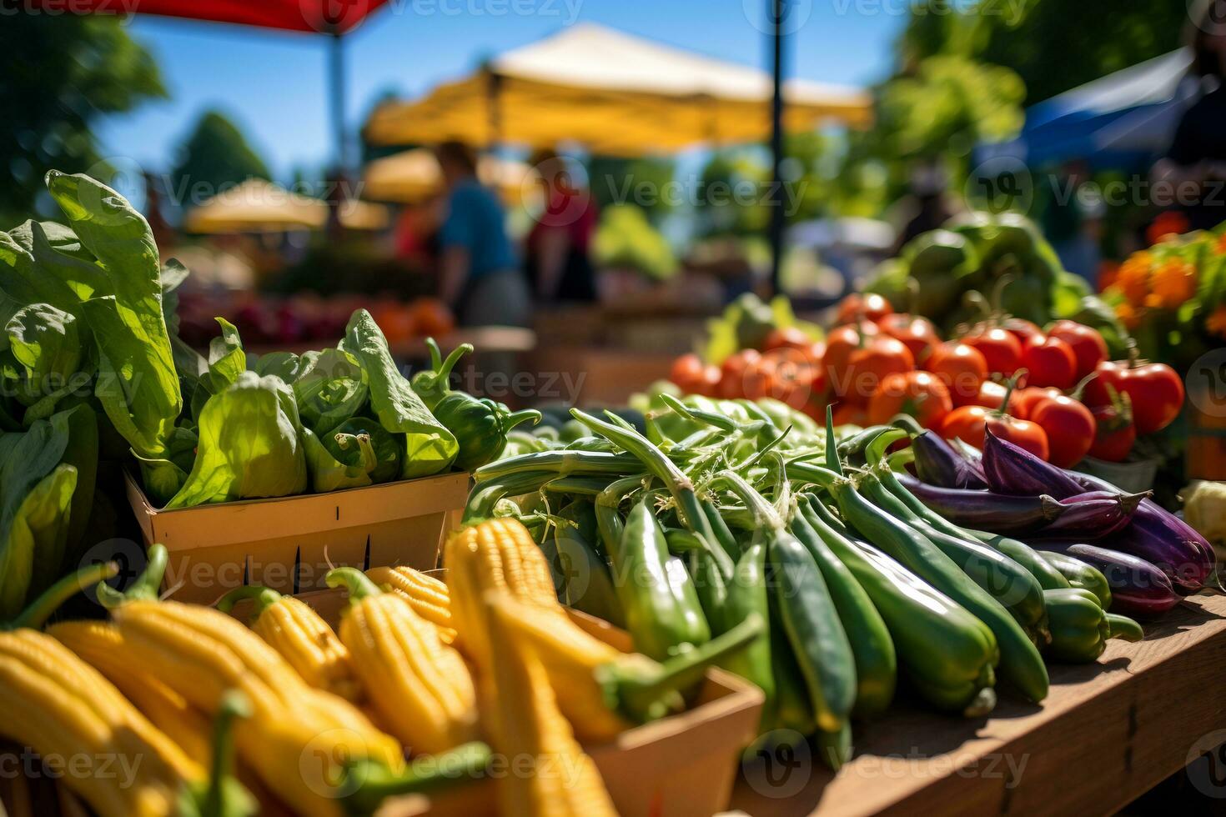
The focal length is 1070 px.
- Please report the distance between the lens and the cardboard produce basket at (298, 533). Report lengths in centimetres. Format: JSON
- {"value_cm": 75.6}
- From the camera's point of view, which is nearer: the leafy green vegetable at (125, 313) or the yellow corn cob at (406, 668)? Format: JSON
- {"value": "yellow corn cob"}
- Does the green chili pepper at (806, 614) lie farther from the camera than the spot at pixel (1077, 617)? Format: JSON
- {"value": false}
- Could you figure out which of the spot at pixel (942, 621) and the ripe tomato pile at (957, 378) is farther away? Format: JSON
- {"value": "ripe tomato pile at (957, 378)"}
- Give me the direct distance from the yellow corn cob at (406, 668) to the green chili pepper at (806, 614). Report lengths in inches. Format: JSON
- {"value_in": 9.5}
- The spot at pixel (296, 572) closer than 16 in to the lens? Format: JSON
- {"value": false}
